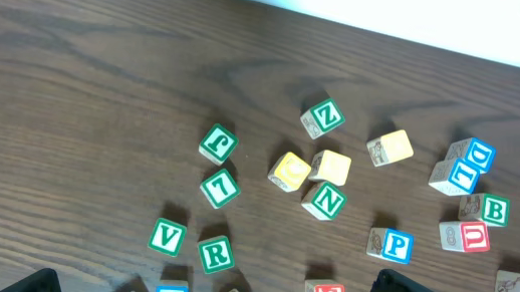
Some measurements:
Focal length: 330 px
Check whether the width of the red-edged block at (475, 235) is under 60 millimetres. Answer yes or no. -> Yes.
Tell me the distance between the camera and the red-edged block at (475, 235). A rough figure will do. -> 340 millimetres.
